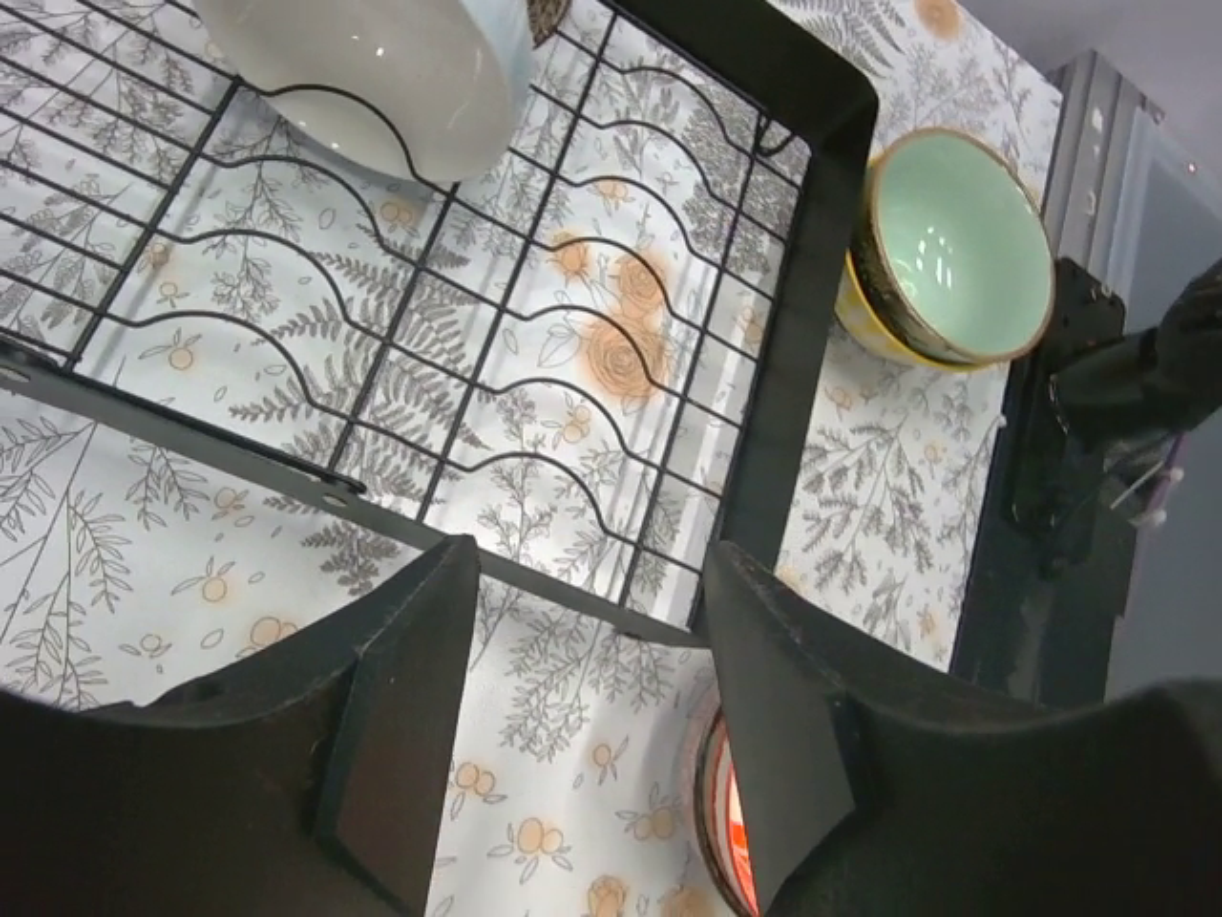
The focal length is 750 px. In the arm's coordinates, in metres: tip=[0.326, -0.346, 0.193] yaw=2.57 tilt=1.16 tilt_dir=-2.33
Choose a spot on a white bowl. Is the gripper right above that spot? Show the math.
White bowl: pixel (440, 65)
Going straight down, the gripper lands at: (424, 604)
Gap right in the image ≈ -0.024 m (as if seen from straight overhead; perspective puts the point's pixel right of the landing spot)
Gap up in the image ≈ 0.170 m
Image right, in the arm's axes = (cos(yaw), sin(yaw)) = (cos(2.57), sin(2.57)) = (-0.841, 0.541)
Image up, in the arm's axes = (-sin(yaw), cos(yaw)) = (-0.541, -0.841)
Move = gap right × image right + gap up × image up = -0.024 × (-0.841, 0.541) + 0.170 × (-0.541, -0.841) = (-0.072, -0.156) m
Goal = tip + move = (0.326, -0.346) + (-0.072, -0.156) = (0.254, -0.502) m
Length of the move = √((-0.072)² + (-0.156)²) = 0.172 m
Lined up (within 0.02 m)? 0.172 ≥ 0.02, so no
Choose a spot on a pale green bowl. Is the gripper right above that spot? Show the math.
Pale green bowl: pixel (957, 228)
Going straight down, the gripper lands at: (424, 604)
Gap right in the image ≈ 0.259 m
Gap up in the image ≈ 0.201 m
Image right, in the arm's axes = (cos(yaw), sin(yaw)) = (cos(2.57), sin(2.57)) = (-0.841, 0.541)
Image up, in the arm's axes = (-sin(yaw), cos(yaw)) = (-0.541, -0.841)
Move = gap right × image right + gap up × image up = 0.259 × (-0.841, 0.541) + 0.201 × (-0.541, -0.841) = (-0.327, -0.029) m
Goal = tip + move = (0.326, -0.346) + (-0.327, -0.029) = (-0.001, -0.375) m
Length of the move = √((-0.327)² + (-0.029)²) = 0.328 m
Lined up (within 0.02 m)? 0.328 ≥ 0.02, so no
